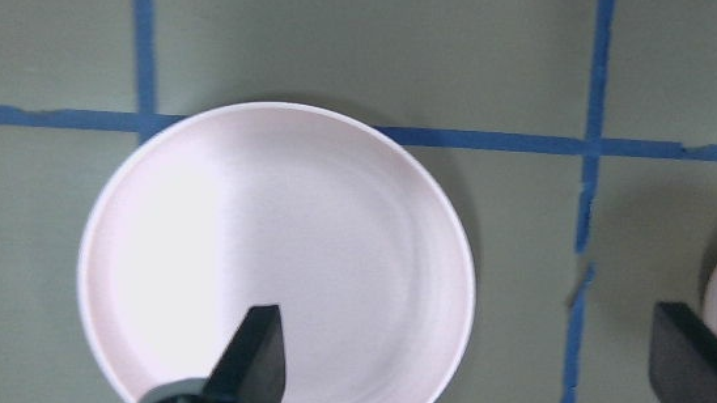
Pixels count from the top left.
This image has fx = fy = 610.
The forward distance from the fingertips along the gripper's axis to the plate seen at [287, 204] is 167mm.
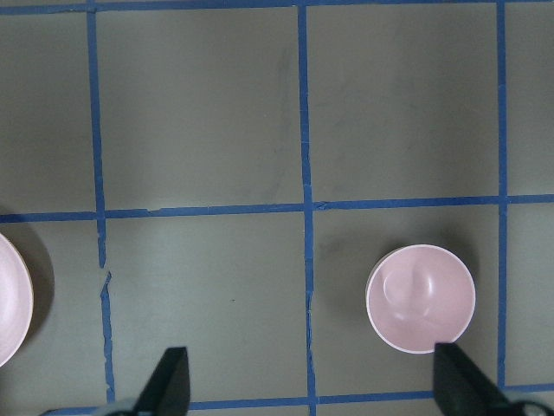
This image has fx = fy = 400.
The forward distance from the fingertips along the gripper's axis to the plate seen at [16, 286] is 294mm.
